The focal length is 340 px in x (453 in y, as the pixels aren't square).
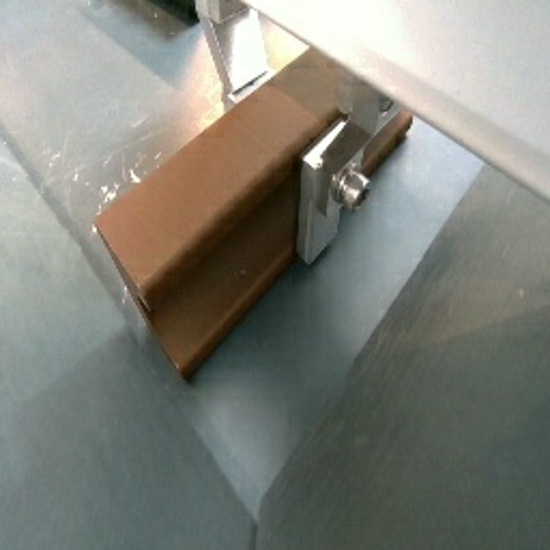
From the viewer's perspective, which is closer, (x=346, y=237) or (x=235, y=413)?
(x=235, y=413)

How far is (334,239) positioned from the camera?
0.15 meters

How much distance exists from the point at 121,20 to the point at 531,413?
0.993 feet

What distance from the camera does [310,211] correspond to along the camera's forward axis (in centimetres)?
12.6

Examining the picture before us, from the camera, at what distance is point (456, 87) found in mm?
64

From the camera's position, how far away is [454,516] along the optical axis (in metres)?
0.06

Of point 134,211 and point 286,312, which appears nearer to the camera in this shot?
point 134,211

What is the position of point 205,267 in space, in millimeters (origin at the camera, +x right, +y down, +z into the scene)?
(-21, -2, 112)

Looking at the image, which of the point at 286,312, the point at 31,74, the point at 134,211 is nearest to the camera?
the point at 134,211

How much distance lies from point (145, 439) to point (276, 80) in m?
0.11

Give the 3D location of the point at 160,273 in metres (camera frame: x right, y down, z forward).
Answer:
(-0.031, 0.000, 0.097)

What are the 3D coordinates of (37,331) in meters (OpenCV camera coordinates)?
(-0.071, 0.013, 0.102)

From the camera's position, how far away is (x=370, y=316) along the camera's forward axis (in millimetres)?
134

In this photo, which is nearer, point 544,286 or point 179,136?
point 544,286

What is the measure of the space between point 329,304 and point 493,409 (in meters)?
0.07

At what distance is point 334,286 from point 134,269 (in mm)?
80

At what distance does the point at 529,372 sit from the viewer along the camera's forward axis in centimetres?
7.1

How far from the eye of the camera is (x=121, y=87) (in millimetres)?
215

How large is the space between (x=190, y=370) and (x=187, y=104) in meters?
0.13

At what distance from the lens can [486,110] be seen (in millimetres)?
61

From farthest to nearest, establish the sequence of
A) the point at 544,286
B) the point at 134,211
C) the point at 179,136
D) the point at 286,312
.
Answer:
the point at 179,136
the point at 286,312
the point at 134,211
the point at 544,286

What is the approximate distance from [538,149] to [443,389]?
0.150ft

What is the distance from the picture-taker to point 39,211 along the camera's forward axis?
148 mm
